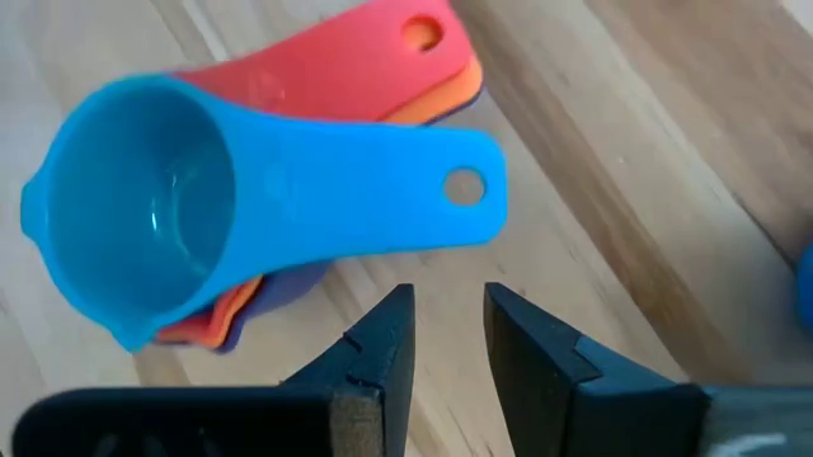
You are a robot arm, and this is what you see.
Input: The small blue measuring cup at (193, 192) sideways from the fingers: how far?
(a) 8.9 cm to the right
(b) 8.9 cm to the left
Output: (b) 8.9 cm to the left
Input: In the wrist cam view, is the small blue measuring cup at (193, 192) up or down from where the gripper points, and by how much, in cm?
Output: 1.7 cm up.
Input: how far till the fingertips are even with the small blue measuring cup at (193, 192)
(a) 2.4 cm
(b) 4.5 cm
Output: (b) 4.5 cm
